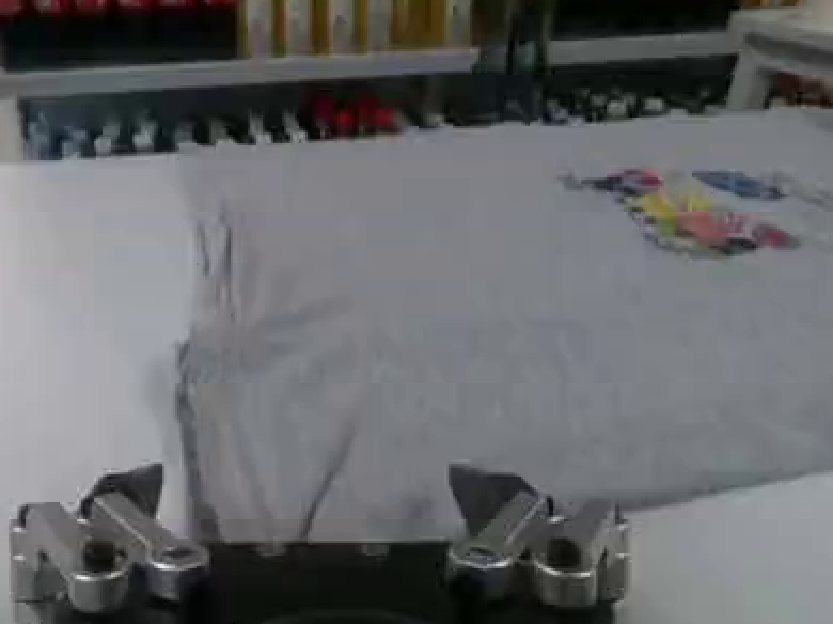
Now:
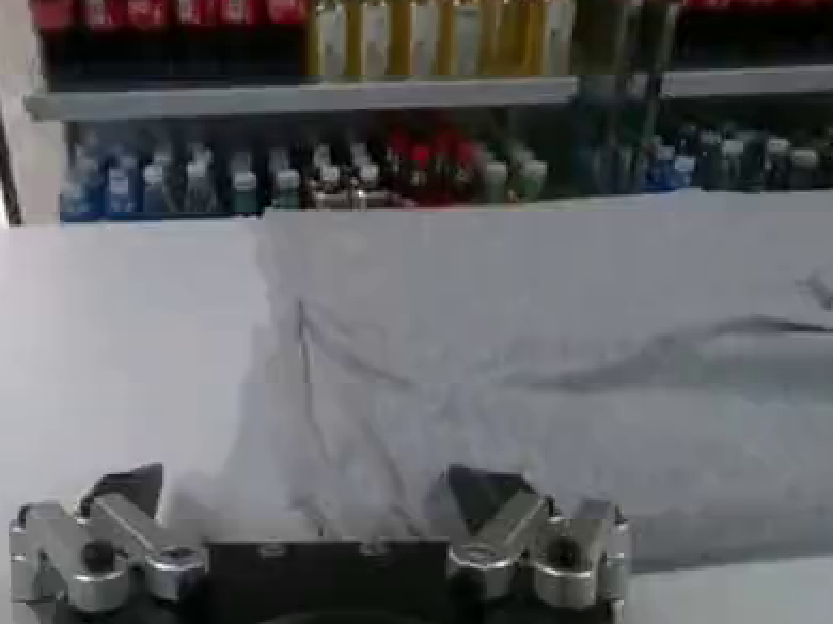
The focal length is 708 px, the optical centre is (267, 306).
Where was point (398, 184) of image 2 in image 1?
hidden
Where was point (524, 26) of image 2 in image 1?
[428, 3]
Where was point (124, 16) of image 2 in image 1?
[70, 0]
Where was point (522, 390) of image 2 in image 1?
[355, 241]
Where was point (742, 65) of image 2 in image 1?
[618, 34]
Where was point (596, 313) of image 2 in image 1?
[419, 199]
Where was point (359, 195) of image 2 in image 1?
hidden
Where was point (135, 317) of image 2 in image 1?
[92, 215]
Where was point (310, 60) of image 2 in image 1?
[240, 38]
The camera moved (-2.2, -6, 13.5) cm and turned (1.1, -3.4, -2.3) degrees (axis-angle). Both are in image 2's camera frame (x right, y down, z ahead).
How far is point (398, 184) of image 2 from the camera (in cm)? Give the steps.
In image 1: hidden, so can't triangulate
Depth by eye: about 122.1 cm
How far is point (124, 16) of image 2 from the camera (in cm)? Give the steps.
In image 1: (70, 0)
Lens distortion: small
Without the rotation = (70, 0) rotated by (-1.1, 3.4, 2.3) degrees = (128, 13)
Disparity in x = 128 - 124 = 4 px, too small to triangulate
Depth by eye: about 107.4 cm
